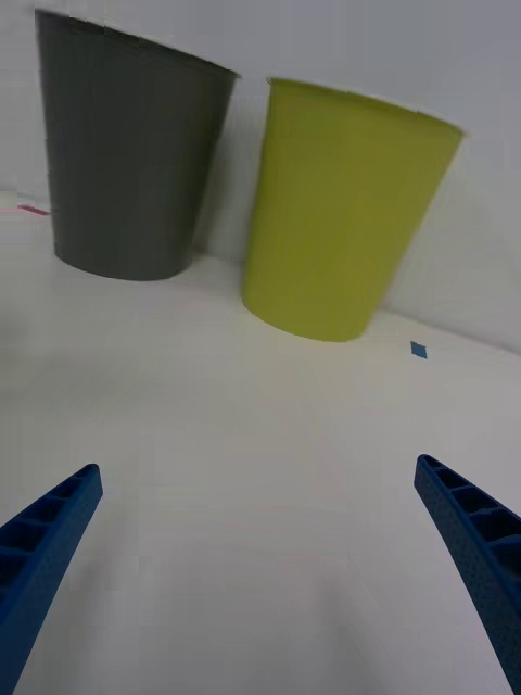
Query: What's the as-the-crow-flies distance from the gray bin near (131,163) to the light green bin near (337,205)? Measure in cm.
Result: 20.2 centimetres
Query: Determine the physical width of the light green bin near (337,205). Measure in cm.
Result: 16.7 centimetres
